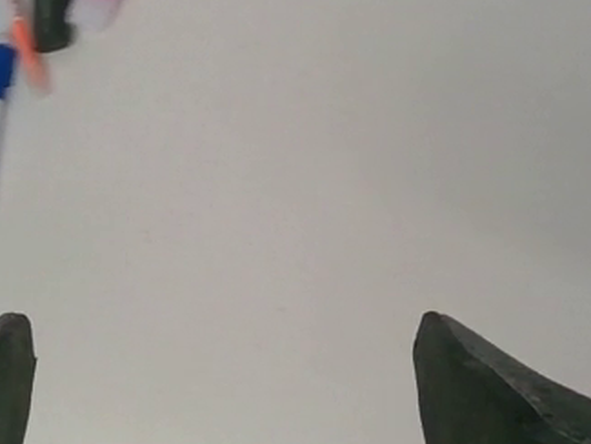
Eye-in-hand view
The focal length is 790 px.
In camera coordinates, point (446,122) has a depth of 0.348 meters.
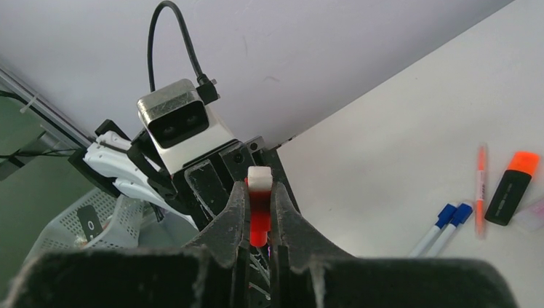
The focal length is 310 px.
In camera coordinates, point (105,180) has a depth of 0.521 meters.
